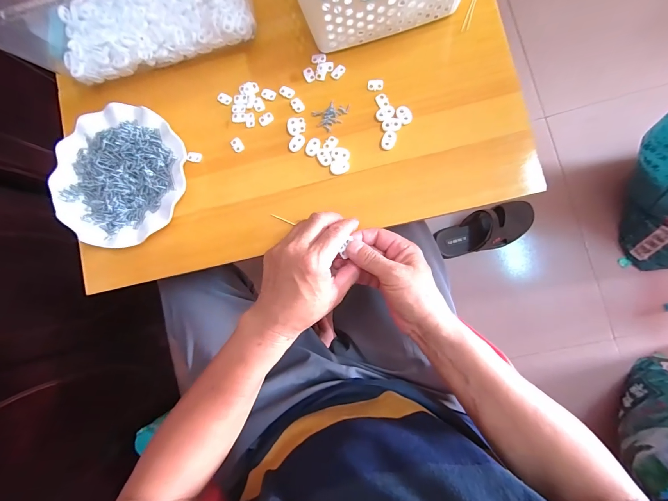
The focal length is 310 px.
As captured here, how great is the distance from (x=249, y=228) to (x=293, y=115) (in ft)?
0.509

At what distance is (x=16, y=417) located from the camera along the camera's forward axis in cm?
49.3

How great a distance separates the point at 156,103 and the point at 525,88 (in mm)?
919

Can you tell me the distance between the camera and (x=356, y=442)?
0.306 meters

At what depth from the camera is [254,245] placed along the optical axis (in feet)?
1.309

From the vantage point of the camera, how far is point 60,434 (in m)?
0.519

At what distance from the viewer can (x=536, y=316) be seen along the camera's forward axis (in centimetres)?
87.2

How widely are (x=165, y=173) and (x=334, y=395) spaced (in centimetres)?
36.1

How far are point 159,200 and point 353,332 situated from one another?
32.9cm

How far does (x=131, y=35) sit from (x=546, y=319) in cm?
107.4

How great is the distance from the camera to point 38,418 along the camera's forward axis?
0.512 m

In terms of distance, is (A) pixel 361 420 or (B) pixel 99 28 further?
(B) pixel 99 28

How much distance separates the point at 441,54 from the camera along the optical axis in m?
0.374

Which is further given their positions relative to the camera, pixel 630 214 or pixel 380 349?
pixel 630 214

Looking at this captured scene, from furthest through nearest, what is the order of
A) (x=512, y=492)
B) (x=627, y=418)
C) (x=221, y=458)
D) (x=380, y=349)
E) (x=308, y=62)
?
(x=627, y=418) > (x=380, y=349) > (x=308, y=62) > (x=221, y=458) > (x=512, y=492)

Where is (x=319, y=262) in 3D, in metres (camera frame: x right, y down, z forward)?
(-0.014, 0.011, 0.294)

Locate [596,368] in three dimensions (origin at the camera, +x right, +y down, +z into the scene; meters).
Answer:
(0.664, 0.300, 0.778)

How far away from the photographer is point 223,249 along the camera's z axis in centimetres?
40.3

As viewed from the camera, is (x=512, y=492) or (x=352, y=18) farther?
(x=352, y=18)

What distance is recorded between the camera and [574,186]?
31.33 inches

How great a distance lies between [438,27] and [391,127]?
5.36 inches

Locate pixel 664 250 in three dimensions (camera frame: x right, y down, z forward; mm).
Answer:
(753, 1, 700)

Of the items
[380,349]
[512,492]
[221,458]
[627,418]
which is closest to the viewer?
[512,492]
